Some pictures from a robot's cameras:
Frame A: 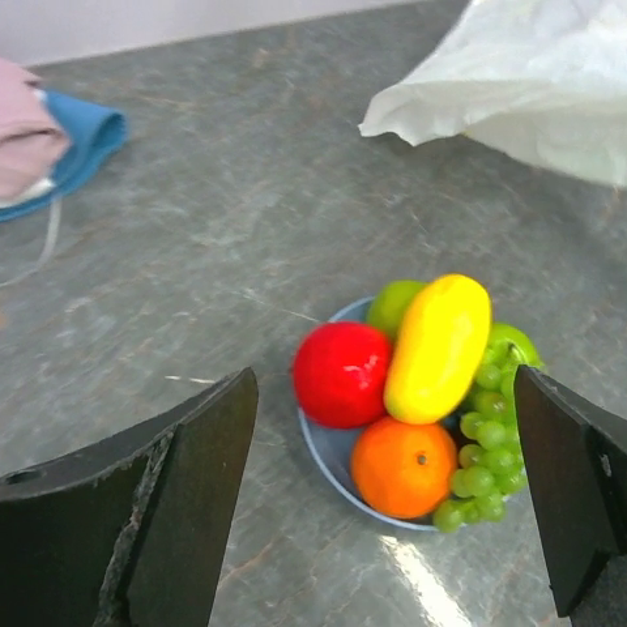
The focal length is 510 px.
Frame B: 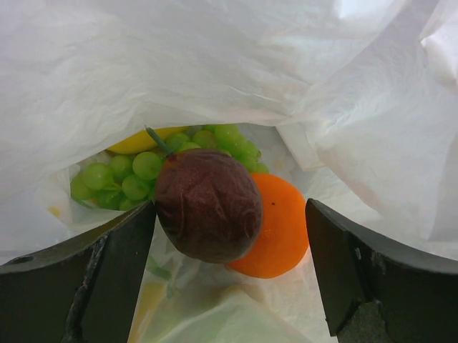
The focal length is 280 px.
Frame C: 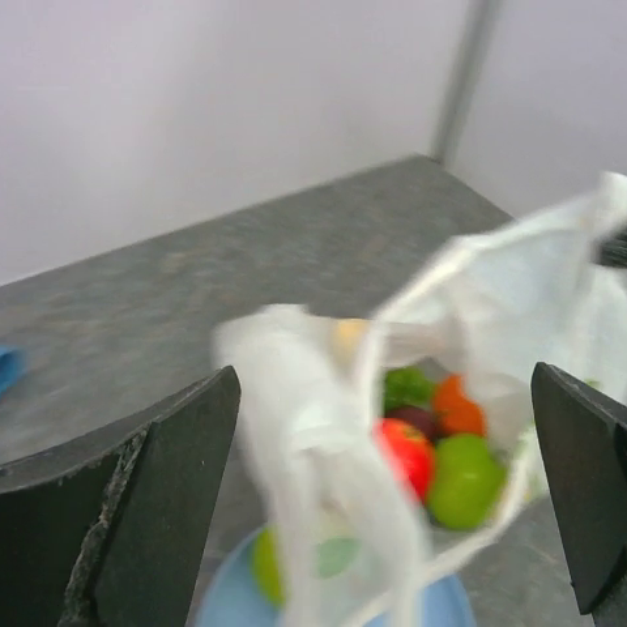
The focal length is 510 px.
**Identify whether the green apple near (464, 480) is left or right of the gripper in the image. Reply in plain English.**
Right for the green apple near (464, 480).

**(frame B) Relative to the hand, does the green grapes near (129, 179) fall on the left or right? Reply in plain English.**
Hmm, left.

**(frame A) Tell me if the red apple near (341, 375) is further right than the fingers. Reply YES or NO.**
NO

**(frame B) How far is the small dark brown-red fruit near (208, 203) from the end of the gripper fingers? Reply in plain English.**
2.2 centimetres away.

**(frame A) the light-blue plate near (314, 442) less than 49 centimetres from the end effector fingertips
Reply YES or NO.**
YES

